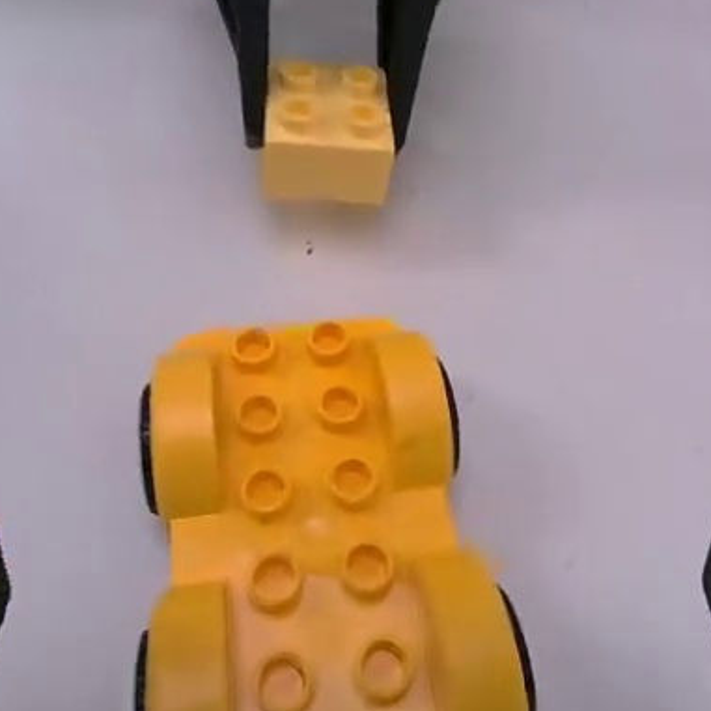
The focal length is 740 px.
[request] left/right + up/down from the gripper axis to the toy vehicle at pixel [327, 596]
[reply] left 0.4 centimeters / down 2.8 centimeters
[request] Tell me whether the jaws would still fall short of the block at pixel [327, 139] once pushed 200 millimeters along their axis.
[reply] no
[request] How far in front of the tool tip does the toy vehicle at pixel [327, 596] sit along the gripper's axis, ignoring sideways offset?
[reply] approx. 1.7 centimeters
